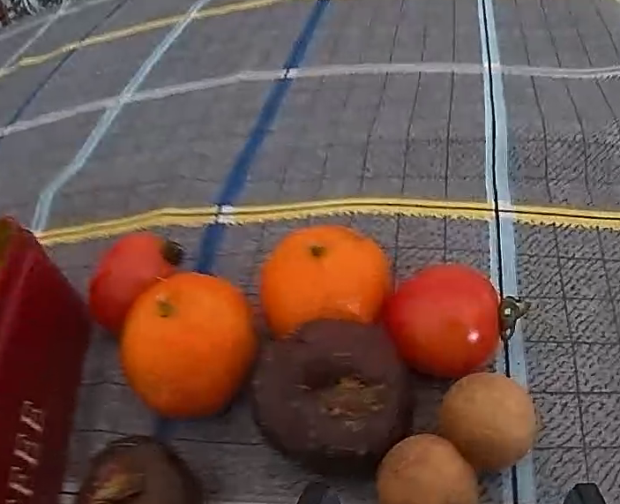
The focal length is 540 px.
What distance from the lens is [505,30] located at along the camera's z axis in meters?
0.281

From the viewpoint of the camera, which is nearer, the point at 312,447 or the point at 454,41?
the point at 312,447

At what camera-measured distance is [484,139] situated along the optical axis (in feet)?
0.705

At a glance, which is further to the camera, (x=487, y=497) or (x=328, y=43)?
(x=328, y=43)

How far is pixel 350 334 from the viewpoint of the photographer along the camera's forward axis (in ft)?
0.438

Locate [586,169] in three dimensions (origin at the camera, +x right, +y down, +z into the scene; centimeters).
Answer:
(10.6, -3.6, 19.4)

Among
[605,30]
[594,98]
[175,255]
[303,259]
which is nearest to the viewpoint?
[303,259]

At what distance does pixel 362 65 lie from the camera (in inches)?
10.73

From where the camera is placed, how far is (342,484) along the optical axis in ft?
0.446

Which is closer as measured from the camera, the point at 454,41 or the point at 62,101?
the point at 454,41

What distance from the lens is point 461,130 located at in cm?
22.2

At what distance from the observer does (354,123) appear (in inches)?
9.37

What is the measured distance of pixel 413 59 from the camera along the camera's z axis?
270mm

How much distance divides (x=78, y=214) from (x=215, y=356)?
13.6cm

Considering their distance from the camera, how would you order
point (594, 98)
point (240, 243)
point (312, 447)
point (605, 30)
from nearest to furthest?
point (312, 447) < point (240, 243) < point (594, 98) < point (605, 30)

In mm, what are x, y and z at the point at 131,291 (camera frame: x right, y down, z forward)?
(-58, 10, 168)

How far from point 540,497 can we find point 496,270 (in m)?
0.076

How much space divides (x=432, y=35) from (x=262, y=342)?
21.1 cm

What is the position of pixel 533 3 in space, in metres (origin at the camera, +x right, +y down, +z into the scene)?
(0.130, -0.168, 0.306)

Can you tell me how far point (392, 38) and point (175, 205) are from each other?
0.154 meters

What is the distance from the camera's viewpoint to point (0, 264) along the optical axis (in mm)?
151

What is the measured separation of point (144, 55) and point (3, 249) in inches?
9.10

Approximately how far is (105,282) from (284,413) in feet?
0.268
